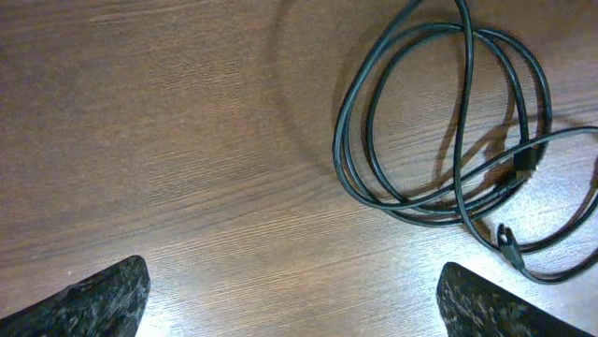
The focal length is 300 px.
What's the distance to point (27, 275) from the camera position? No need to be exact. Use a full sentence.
The depth at point (27, 275) is 248 millimetres.
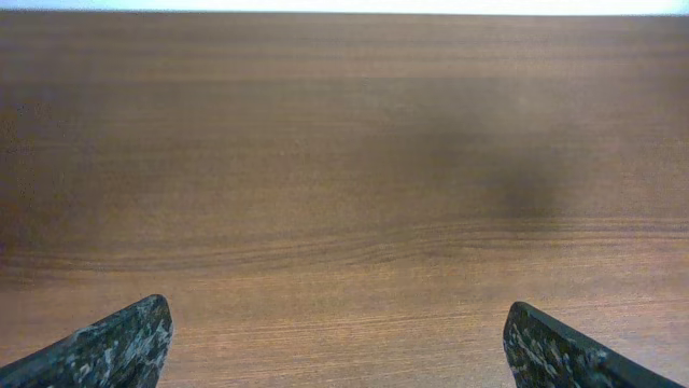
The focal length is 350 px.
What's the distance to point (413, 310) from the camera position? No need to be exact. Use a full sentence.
The depth at point (413, 310) is 364 millimetres.
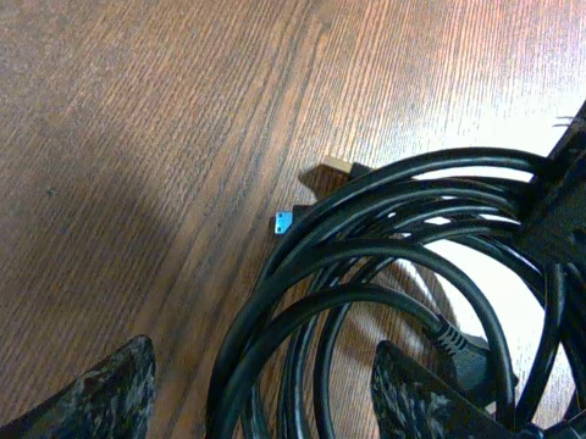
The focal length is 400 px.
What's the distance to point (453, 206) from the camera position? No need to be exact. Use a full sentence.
The depth at point (453, 206) is 126 millimetres.
